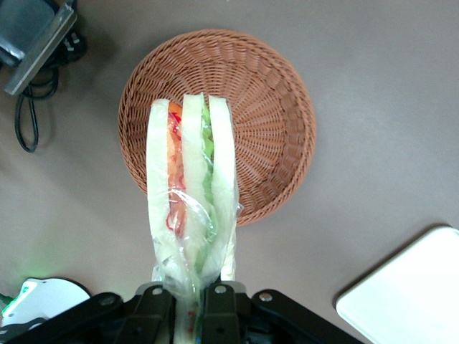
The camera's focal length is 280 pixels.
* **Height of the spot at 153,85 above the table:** 0.03 m
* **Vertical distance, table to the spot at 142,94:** 0.04 m
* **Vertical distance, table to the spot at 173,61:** 0.04 m
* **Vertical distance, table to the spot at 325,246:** 0.00 m
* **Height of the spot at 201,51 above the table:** 0.03 m
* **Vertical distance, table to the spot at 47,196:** 0.00 m
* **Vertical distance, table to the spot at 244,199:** 0.02 m
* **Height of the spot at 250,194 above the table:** 0.02 m
